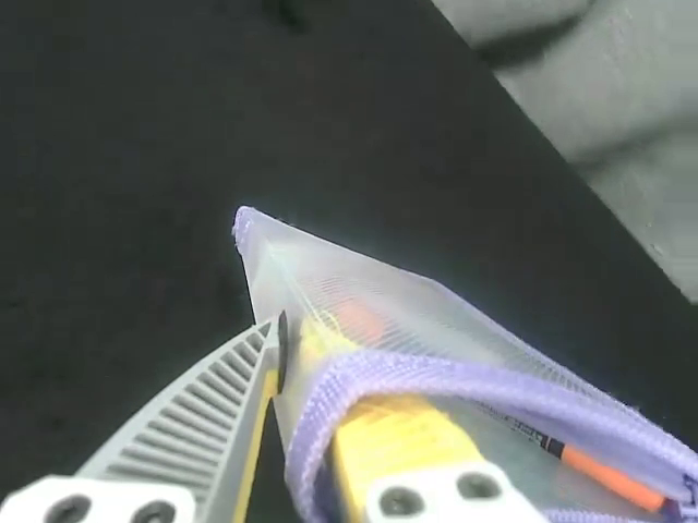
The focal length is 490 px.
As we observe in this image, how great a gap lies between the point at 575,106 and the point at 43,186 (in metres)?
0.485

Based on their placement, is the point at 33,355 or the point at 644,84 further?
the point at 644,84

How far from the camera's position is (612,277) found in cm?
40.7

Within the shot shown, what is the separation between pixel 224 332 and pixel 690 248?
0.468 metres

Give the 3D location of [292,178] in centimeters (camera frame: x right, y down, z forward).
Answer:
(-3.2, -5.6, 35.9)

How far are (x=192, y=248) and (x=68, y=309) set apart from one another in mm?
81

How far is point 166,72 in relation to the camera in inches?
13.93

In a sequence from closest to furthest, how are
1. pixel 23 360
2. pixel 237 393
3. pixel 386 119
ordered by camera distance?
pixel 237 393 → pixel 23 360 → pixel 386 119

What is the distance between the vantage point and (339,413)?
0.300 ft

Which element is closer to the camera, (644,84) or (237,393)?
(237,393)

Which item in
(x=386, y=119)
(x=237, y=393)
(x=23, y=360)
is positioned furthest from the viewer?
(x=386, y=119)

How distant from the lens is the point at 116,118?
1.105ft

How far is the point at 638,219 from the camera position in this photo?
531mm

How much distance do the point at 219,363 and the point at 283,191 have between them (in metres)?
0.258

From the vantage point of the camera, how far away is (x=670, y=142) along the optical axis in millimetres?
463

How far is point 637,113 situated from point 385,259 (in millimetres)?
303

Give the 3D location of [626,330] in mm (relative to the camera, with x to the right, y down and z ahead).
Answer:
(231, 61, 398)

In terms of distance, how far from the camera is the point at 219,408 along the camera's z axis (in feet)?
0.305

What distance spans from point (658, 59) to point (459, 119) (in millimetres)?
187

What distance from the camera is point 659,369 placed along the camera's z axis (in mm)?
397

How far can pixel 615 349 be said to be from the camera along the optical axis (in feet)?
1.284

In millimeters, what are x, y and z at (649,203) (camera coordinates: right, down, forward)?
(321, -53, 512)

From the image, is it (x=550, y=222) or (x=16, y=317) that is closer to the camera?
(x=16, y=317)
